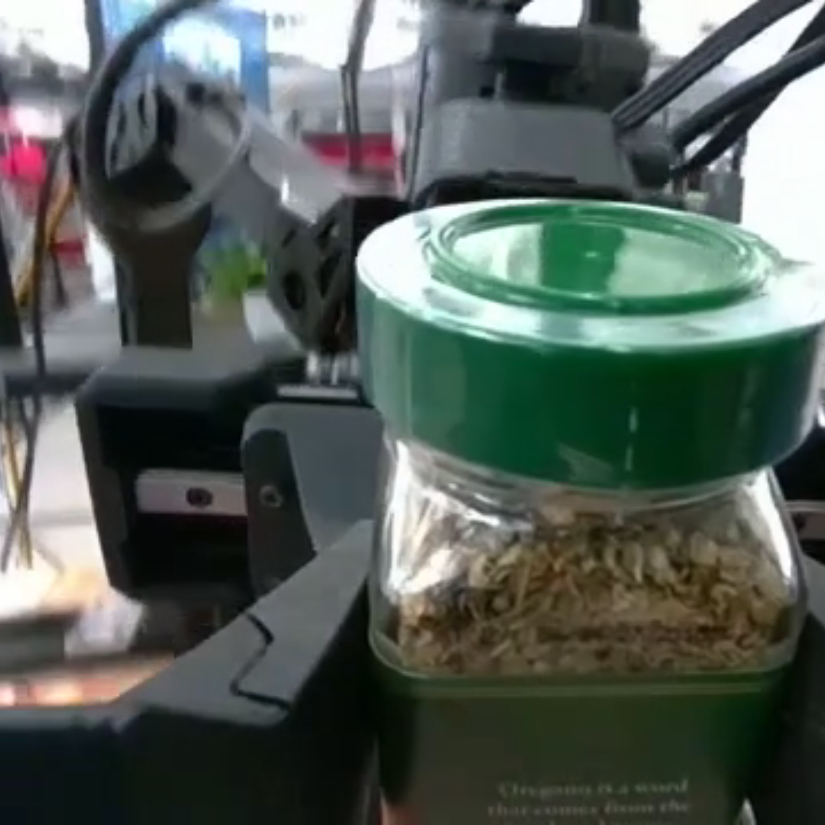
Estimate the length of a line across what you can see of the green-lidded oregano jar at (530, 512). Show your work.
True span ≈ 3.8 cm
Edge pixels: (383, 512), (780, 512)
Apparent span = 780 − 383 = 397 px
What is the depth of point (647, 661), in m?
0.066
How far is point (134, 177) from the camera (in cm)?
41.5
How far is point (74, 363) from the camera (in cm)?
102.8
